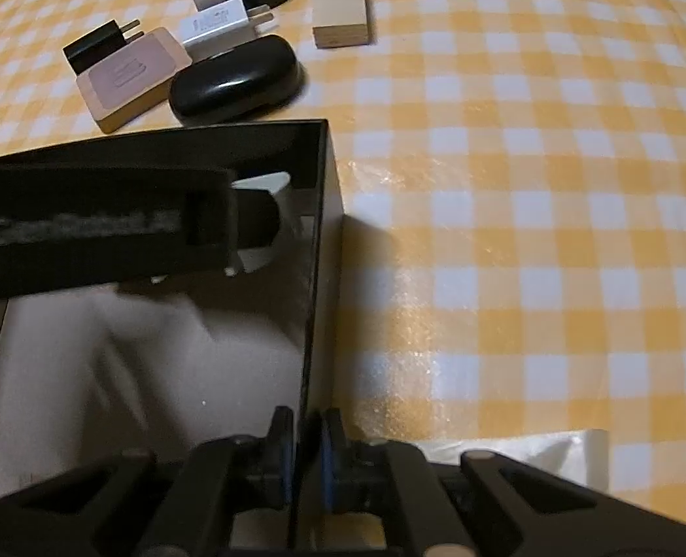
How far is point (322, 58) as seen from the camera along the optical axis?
28.1 cm

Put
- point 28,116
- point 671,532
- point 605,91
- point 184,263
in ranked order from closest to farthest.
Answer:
point 671,532 < point 184,263 < point 605,91 < point 28,116

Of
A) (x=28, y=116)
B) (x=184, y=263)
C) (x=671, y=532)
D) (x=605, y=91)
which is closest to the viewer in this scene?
(x=671, y=532)

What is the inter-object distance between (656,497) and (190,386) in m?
0.203

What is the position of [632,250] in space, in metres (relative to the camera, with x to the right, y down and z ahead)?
(0.140, -0.015, 0.205)

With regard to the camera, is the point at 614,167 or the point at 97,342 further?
the point at 614,167

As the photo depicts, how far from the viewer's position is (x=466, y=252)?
220 mm

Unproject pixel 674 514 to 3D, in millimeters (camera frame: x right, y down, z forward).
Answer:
(148, 101, 158)

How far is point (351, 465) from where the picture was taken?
9.3 cm

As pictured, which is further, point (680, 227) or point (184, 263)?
point (680, 227)

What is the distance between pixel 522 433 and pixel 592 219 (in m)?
0.107

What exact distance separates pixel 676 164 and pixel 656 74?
6.9 centimetres

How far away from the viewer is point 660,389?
18.0cm

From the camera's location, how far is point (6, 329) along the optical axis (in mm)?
224

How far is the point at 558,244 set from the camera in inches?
8.38

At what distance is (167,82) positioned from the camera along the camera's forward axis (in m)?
0.284

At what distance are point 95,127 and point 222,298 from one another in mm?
181

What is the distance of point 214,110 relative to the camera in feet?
0.848

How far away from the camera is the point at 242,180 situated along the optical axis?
0.596 feet

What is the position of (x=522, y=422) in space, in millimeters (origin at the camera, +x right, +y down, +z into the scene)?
(76, 59, 188)

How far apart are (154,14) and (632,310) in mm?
388

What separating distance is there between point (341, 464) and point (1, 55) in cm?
47.5

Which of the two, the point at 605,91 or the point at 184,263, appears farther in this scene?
the point at 605,91
